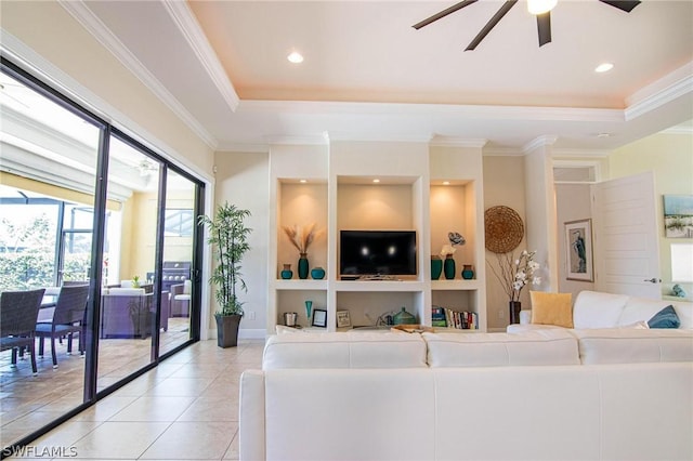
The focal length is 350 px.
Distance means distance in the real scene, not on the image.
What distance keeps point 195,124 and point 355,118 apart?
2.08 meters

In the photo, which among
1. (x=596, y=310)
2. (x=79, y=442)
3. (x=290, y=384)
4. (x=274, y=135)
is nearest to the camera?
(x=290, y=384)

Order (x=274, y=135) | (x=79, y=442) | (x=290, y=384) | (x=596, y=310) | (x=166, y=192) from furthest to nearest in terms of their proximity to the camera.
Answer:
(x=274, y=135), (x=166, y=192), (x=596, y=310), (x=79, y=442), (x=290, y=384)

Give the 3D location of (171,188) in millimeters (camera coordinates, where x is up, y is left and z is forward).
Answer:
(525, 2202, 4465)

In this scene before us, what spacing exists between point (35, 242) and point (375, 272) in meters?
3.74

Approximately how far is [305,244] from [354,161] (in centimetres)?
141

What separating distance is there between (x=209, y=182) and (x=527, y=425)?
4.95m

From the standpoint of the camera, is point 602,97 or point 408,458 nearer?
point 408,458

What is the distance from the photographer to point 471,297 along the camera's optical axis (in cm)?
534

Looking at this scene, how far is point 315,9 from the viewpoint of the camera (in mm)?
2836

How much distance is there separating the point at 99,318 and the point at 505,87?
15.7ft

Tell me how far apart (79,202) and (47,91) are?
84 cm

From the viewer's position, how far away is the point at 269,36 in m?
3.19

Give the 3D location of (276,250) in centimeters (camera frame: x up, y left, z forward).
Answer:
(-29, 100, 510)

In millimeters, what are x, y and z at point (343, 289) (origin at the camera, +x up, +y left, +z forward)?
(-814, 37, 4891)

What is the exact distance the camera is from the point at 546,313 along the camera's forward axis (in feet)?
12.9

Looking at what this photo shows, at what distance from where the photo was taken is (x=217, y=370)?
3799mm

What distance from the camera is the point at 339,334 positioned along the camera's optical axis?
172cm

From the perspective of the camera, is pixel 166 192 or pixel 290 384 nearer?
pixel 290 384

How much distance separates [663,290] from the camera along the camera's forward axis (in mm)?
5398

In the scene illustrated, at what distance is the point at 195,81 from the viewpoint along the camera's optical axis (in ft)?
11.5

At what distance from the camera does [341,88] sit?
13.8 ft

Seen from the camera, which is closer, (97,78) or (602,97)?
(97,78)
